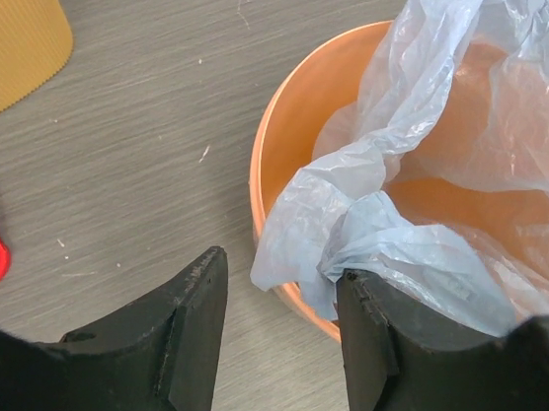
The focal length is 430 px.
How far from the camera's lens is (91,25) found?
1.763ft

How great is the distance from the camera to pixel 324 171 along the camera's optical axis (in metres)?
0.174

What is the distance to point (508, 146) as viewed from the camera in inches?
11.71

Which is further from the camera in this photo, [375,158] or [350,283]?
[375,158]

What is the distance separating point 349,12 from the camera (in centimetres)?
58.2

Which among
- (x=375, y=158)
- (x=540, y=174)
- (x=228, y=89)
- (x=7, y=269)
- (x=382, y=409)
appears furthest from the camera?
(x=228, y=89)

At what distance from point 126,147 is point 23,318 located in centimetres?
21.5

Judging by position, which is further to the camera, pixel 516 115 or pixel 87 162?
pixel 87 162

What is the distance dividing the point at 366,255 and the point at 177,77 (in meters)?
0.464

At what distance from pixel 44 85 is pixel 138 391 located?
545mm

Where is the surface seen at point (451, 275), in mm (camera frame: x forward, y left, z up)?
(126, -53, -21)

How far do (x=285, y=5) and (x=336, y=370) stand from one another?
1.535 ft

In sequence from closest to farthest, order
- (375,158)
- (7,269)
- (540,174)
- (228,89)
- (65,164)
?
(375,158)
(540,174)
(7,269)
(65,164)
(228,89)

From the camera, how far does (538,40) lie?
26.7cm

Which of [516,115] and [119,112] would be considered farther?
[119,112]

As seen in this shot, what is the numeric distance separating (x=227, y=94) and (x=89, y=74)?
167mm

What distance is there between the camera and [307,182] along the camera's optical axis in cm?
16.9

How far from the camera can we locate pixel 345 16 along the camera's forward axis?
0.579 m

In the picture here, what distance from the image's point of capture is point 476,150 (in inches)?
12.40

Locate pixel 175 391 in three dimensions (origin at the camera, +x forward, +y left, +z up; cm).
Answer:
(7.8, 1.8, -3.4)

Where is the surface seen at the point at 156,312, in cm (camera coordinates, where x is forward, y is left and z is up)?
(9.0, 2.5, -2.3)

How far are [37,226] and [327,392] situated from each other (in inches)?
14.49

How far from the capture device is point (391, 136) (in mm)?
193
